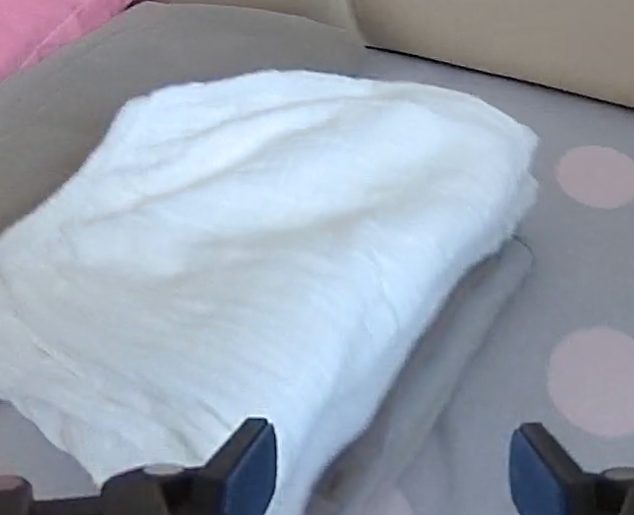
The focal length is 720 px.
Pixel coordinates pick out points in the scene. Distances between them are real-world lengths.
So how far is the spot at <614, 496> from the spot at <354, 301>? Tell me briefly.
Best guess: 23.4 cm.

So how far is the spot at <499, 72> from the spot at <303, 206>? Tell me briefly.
Best guess: 34.5 cm.

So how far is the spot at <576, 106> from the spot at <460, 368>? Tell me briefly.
Best guess: 30.1 cm.

